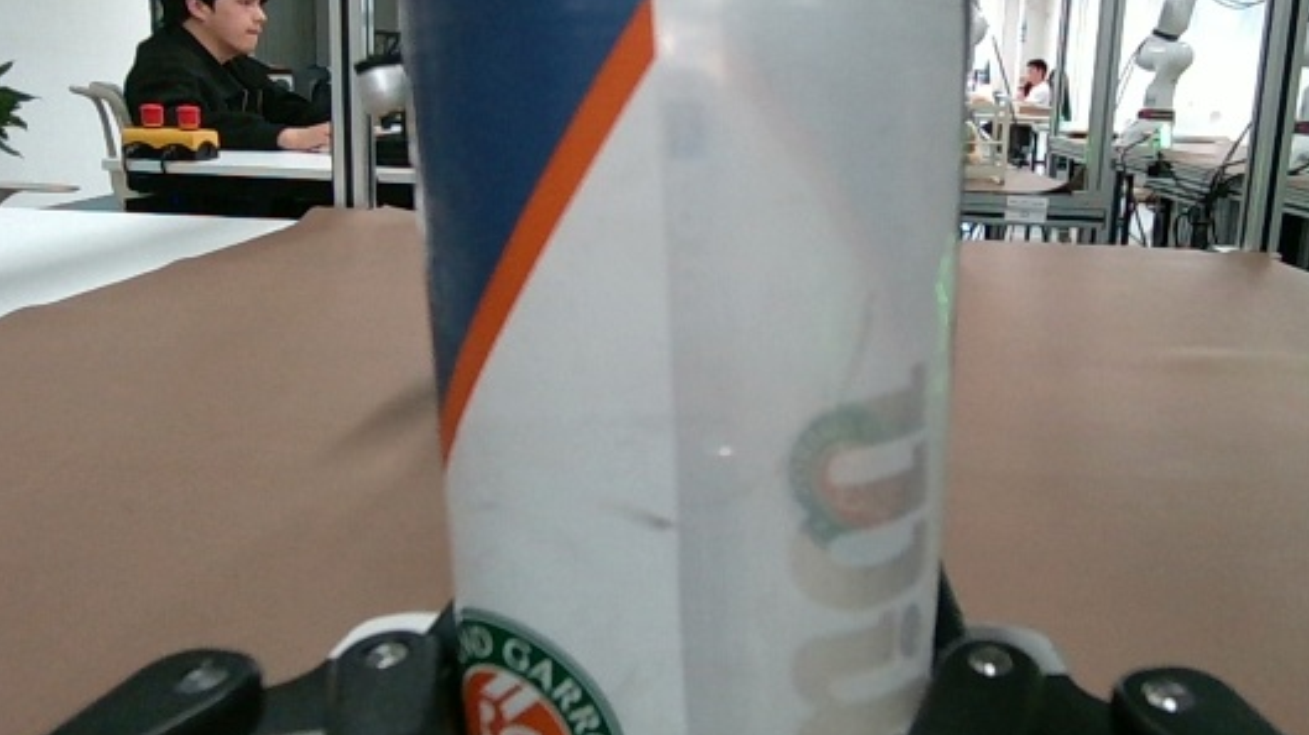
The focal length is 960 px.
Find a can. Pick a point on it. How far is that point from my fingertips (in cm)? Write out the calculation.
Where the fingertips would meet: at (719, 605), depth ~ 16.4 cm
Can: at (686, 23), depth ~ 8.8 cm
Forward = object depth - fingertip depth = 8.8 - 16.4 = -7.6 cm
Right of the fingertips ~ 0.2 cm
Down from the fingertips ~ -8.2 cm
Total distance = sqrt(forward**2 + right**2 + down**2) = sqrt((-7.6)**2 + 0.2**2 + (-8.2)**2) = 11.2 cm
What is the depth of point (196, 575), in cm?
35.4
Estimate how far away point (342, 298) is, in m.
0.778
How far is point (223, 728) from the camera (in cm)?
10.2
